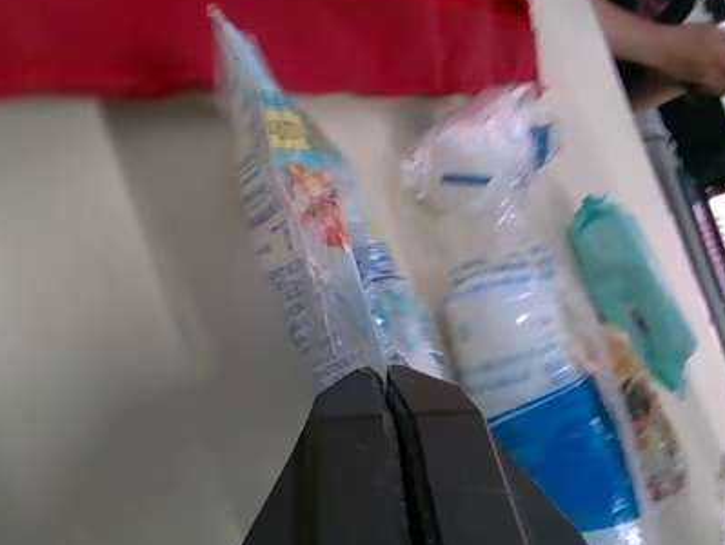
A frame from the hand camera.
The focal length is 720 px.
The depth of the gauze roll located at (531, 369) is 18.4 cm.
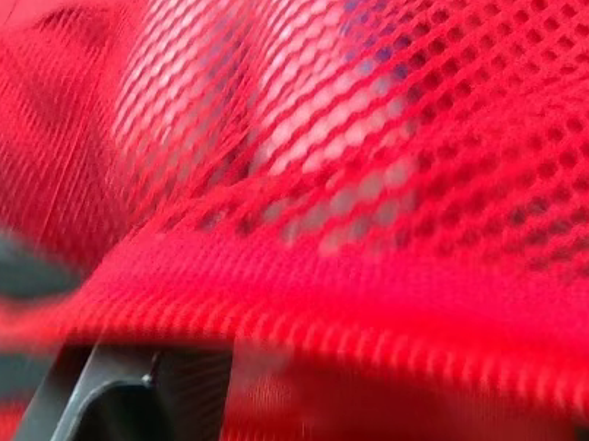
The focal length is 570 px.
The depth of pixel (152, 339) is 6.3 cm.
